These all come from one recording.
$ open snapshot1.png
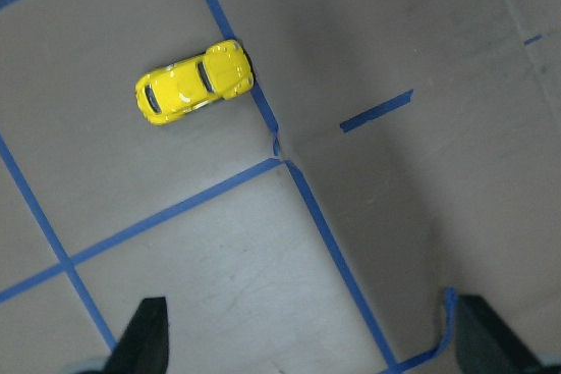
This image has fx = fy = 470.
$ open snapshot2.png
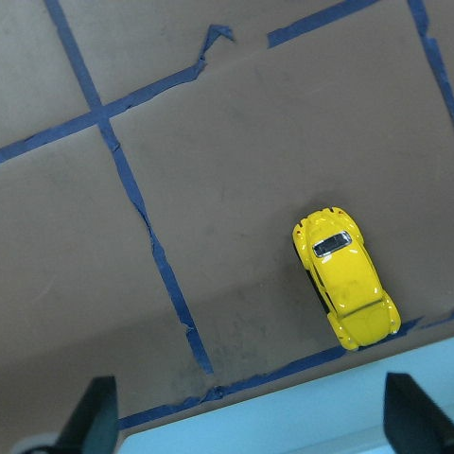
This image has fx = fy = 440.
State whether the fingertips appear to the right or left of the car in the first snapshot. right
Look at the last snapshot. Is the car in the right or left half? right
